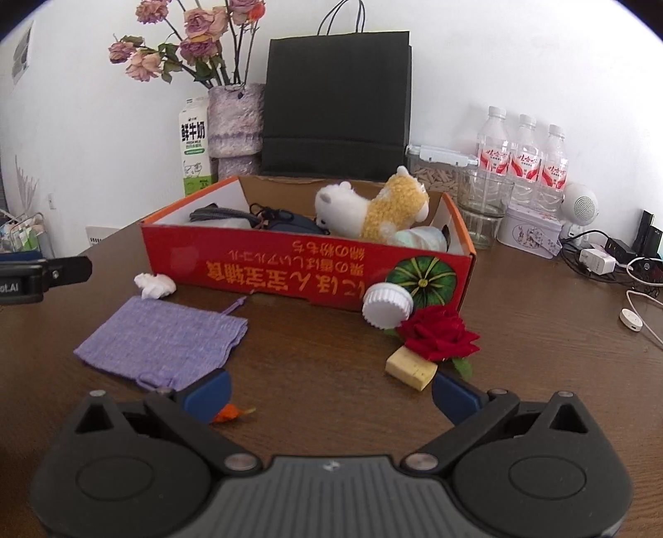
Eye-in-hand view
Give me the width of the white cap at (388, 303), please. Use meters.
0.038 m.

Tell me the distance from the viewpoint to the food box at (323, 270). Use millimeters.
257 mm.

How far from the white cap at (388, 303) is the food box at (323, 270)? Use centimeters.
6.2 cm.

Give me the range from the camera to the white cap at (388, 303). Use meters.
0.235 m.

